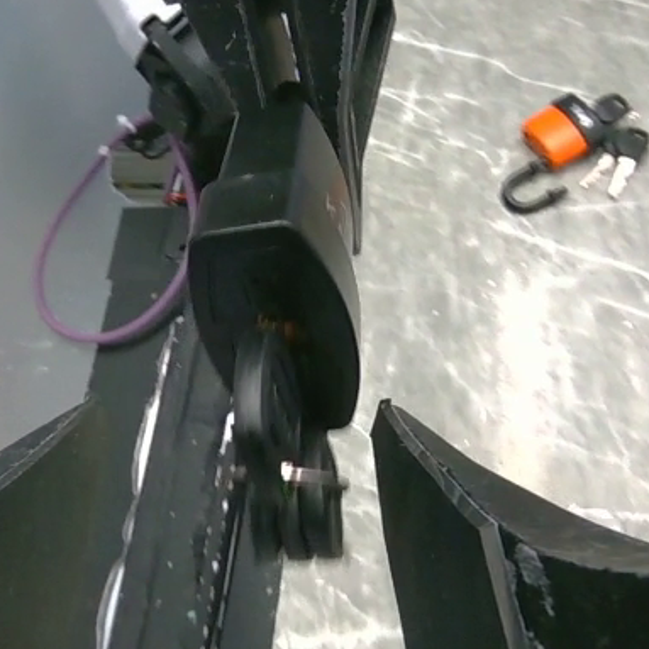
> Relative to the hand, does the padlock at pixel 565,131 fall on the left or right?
right
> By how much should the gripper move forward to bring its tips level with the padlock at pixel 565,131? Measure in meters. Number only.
0.338
